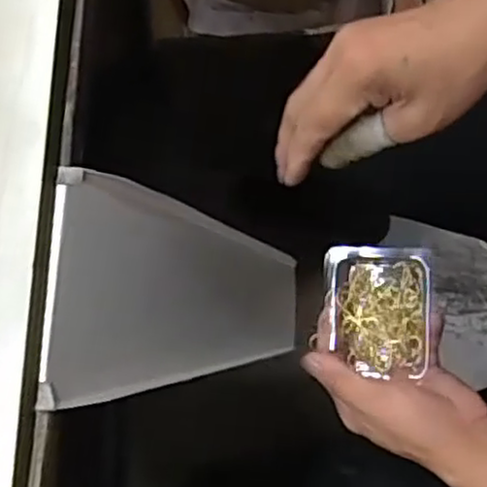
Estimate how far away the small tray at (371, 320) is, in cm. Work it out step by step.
Opposite edges: (377, 246), (377, 379)
Real size ~ 8.9 cm
Size in pixels = 379 - 246 = 133 px
Focal length ~ 710 px
Depth = focal length * real size / size in pixels = 710 * 8.9 / 133 = 47.5 cm
